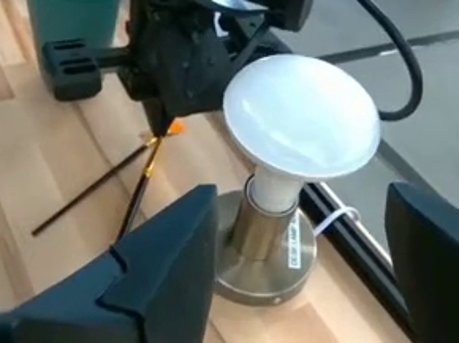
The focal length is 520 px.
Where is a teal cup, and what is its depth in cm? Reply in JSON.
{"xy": [72, 16], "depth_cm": 43.7}
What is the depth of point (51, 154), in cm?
44.8
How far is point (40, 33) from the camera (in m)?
0.456
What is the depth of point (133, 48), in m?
0.385
